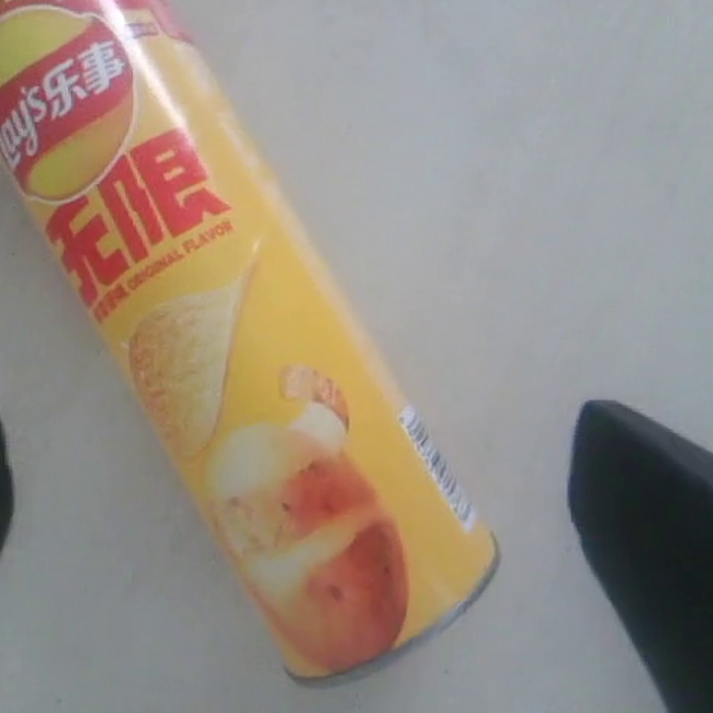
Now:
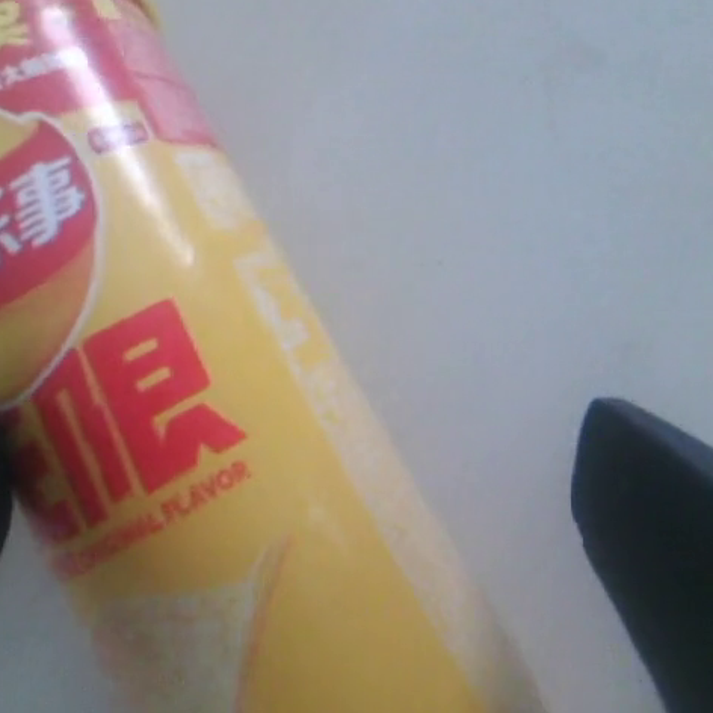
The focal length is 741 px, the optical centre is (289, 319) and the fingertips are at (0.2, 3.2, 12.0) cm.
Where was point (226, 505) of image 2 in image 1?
[220, 243]
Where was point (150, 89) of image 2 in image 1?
[155, 4]
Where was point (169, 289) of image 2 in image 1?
[179, 122]
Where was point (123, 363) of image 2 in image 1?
[155, 163]
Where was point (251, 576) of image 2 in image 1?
[237, 281]
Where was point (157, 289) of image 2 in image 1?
[172, 122]
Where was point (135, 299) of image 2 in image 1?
[159, 126]
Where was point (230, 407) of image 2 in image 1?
[220, 191]
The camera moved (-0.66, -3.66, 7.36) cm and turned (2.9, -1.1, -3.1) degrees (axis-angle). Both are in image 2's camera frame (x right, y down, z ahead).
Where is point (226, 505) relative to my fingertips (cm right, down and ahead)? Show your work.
Match in image 1: (220, 243)
Lens distortion: small
Without the rotation = (220, 243) rotated by (-2.9, 1.1, 3.1) degrees = (238, 278)
Parallax in y = 278 - 505 = -227 px
Pixels from centre = 278 - 319 = -41 px
Depth = (focal length * move down - pixels from centre * move ahead) / parallax = (741 * (-3.66) - (-41) * 7.36) / (-227) = (-2712.06 - (-301.76)) / (-227) = -2410.3 / (-227) = 10.6 cm
Right of the camera = (x - centre x) * depth / focal length = (226 - 289) * 10.6 / 741 = -0.9 cm
Down from the camera = (y - centre y) * depth / focal length = (505 - 319) * 10.6 / 741 = 2.7 cm
Offset = (right, down, depth) - fingertips = (-0.9, 2.7, 10.6) - (0.2, 3.2, 12.0) = (-1.1, -0.5, -1.4) cm
Between the fingers? yes
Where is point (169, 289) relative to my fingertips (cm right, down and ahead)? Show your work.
Match in image 1: (179, 122)
Lens distortion: small
Without the rotation = (179, 122) rotated by (-2.9, 1.1, 3.1) degrees = (204, 157)
Parallax in y = 157 - 289 = -132 px
Pixels from centre = 157 - 319 = -162 px
Depth = (focal length * move down - pixels from centre * move ahead) / parallax = (741 * (-3.66) - (-162) * 7.36) / (-132) = (-2712.06 - (-1192.32)) / (-132) = -1519.74 / (-132) = 11.5 cm
Right of the camera = (x - centre x) * depth / focal length = (169 - 289) * 11.5 / 741 = -1.9 cm
Down from the camera = (y - centre y) * depth / focal length = (289 - 319) * 11.5 / 741 = -0.5 cm
Offset = (right, down, depth) - fingertips = (-1.9, -0.5, 11.5) - (0.2, 3.2, 12.0) = (-2.1, -3.7, -0.5) cm
Between the fingers? no
